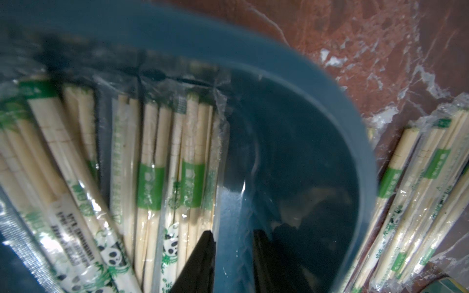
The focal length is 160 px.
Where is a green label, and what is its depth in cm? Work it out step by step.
Location: (391, 176)
Edges: (381, 197), (395, 168)
Size in the image = √((395 - 381)² + (197 - 168)²) = 32 px
Real size ≈ 2.7 cm
Distance = focal length · real size / size in the image = 160 · 2.7 / 32 = 13.5 cm
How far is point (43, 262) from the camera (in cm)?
8.6
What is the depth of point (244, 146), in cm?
9.5
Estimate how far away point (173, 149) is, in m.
0.087
